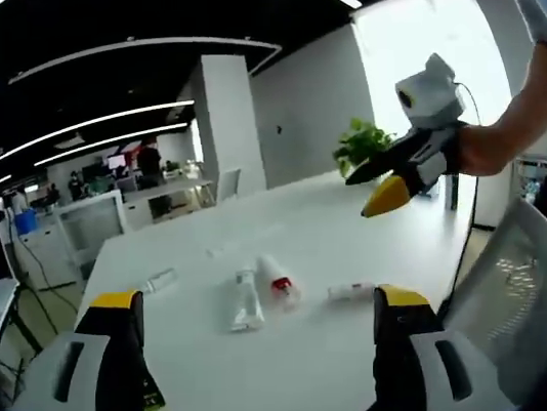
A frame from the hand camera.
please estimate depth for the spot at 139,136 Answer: 479.2 centimeters
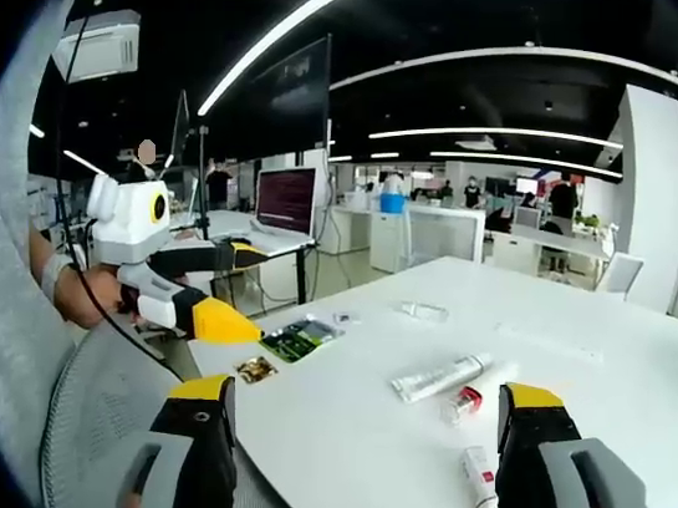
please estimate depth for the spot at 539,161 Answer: 414.2 centimeters
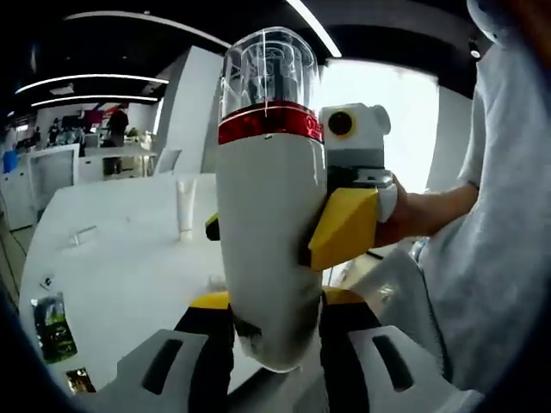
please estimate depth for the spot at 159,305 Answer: 24.5 centimeters
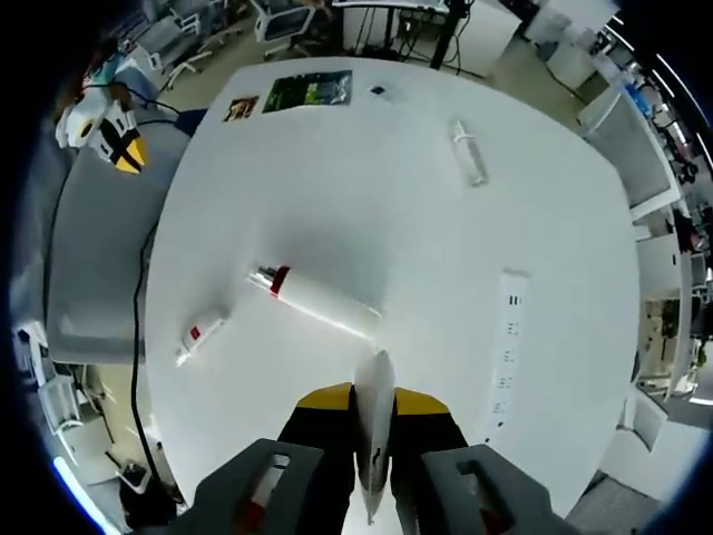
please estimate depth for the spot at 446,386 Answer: 28.0 centimeters
